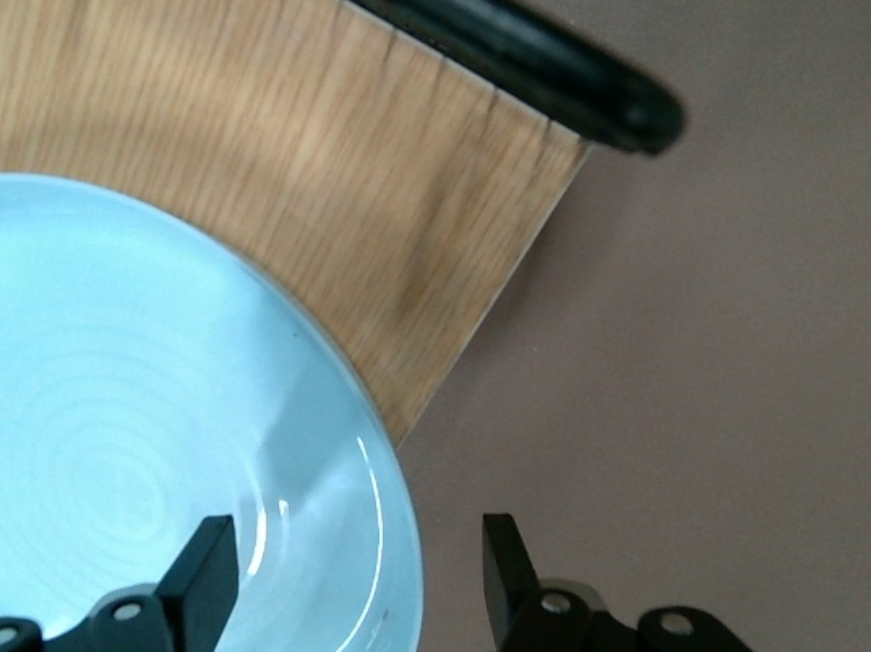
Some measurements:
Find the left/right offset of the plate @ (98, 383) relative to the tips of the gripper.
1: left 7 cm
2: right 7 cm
1
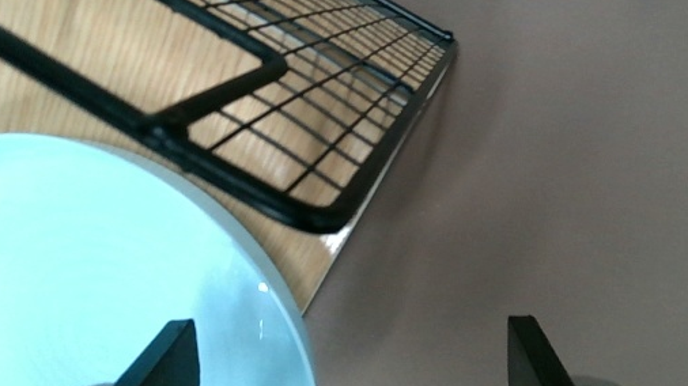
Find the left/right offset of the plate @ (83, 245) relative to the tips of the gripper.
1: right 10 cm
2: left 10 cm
2
